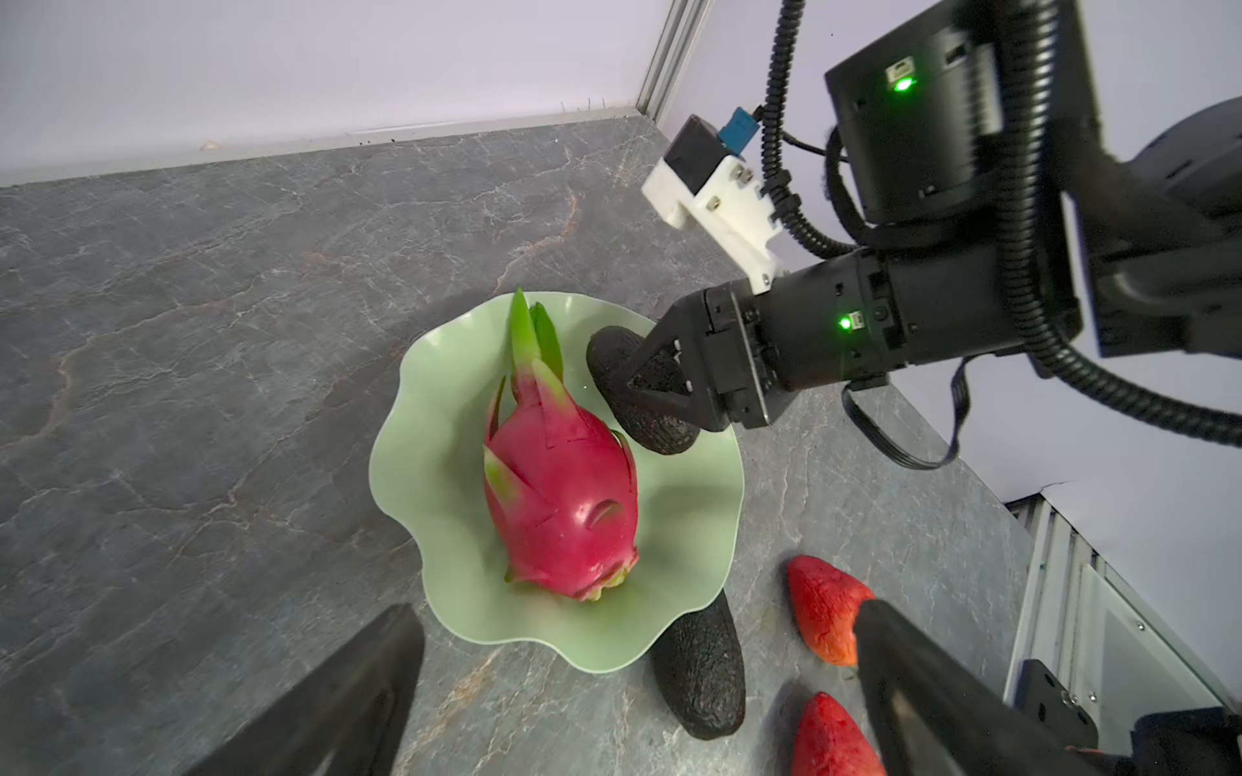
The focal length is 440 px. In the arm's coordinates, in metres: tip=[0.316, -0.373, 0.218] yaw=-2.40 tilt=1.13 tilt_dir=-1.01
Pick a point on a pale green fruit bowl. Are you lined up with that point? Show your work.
Pale green fruit bowl: at (429, 445)
Going straight down, the gripper lands at: (495, 690)
Error right in the image ≈ -0.062 m
Error up in the image ≈ 0.108 m
Image right, in the arm's axes = (cos(yaw), sin(yaw)) = (cos(-2.40), sin(-2.40)) = (-0.737, -0.675)
Image up, in the arm's axes = (-sin(yaw), cos(yaw)) = (0.675, -0.737)
Move = error right × image right + error up × image up = -0.062 × (-0.737, -0.675) + 0.108 × (0.675, -0.737) = (0.119, -0.038) m
Target = tip + move = (0.316, -0.373) + (0.119, -0.038) = (0.435, -0.411) m
Length of the move = √(0.119² + (-0.038)²) = 0.125 m
Lined up (within 0.02 m)? 0.125 ≥ 0.02, so no
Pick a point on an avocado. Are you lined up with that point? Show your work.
Avocado: at (696, 653)
Going straight down, the gripper lands at: (495, 690)
Error right in the image ≈ 0.104 m
Error up in the image ≈ 0.016 m
Image right, in the arm's axes = (cos(yaw), sin(yaw)) = (cos(-2.40), sin(-2.40)) = (-0.737, -0.675)
Image up, in the arm's axes = (-sin(yaw), cos(yaw)) = (0.675, -0.737)
Move = error right × image right + error up × image up = 0.104 × (-0.737, -0.675) + 0.016 × (0.675, -0.737) = (-0.066, -0.082) m
Target = tip + move = (0.316, -0.373) + (-0.066, -0.082) = (0.250, -0.455) m
Length of the move = √((-0.066)² + (-0.082)²) = 0.105 m
Lined up (within 0.02 m)? 0.105 ≥ 0.02, so no
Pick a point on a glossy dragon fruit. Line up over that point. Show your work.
Glossy dragon fruit: at (558, 462)
Going straight down, the gripper lands at: (495, 690)
Error right in the image ≈ 0.005 m
Error up in the image ≈ 0.088 m
Image right, in the arm's axes = (cos(yaw), sin(yaw)) = (cos(-2.40), sin(-2.40)) = (-0.737, -0.675)
Image up, in the arm's axes = (-sin(yaw), cos(yaw)) = (0.675, -0.737)
Move = error right × image right + error up × image up = 0.005 × (-0.737, -0.675) + 0.088 × (0.675, -0.737) = (0.056, -0.068) m
Target = tip + move = (0.316, -0.373) + (0.056, -0.068) = (0.372, -0.441) m
Length of the move = √(0.056² + (-0.068)²) = 0.088 m
Already lined up (within 0.02 m)? 0.088 ≥ 0.02, so no
